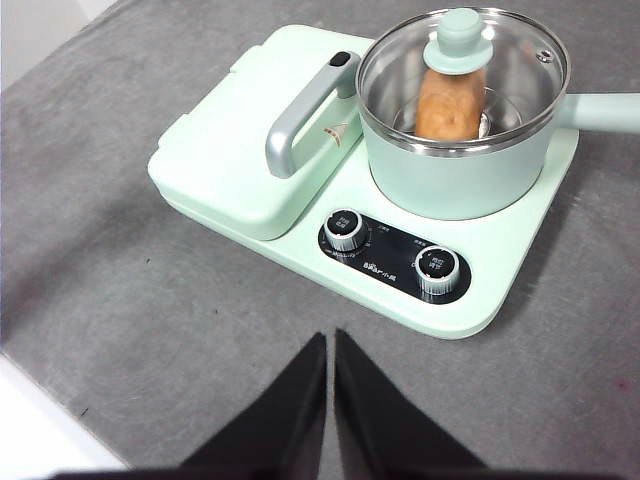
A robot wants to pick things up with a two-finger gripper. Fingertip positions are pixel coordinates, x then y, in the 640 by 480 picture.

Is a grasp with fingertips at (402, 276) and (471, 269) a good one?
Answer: Yes

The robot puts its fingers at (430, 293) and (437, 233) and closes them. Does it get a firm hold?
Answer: No

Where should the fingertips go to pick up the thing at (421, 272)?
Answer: [[402, 272], [473, 273]]

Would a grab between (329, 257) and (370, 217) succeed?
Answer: Yes

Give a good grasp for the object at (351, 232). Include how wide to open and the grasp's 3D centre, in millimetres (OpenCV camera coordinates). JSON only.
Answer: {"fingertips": [[322, 204], [372, 266]], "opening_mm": 82, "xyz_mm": [16, -4, 390]}

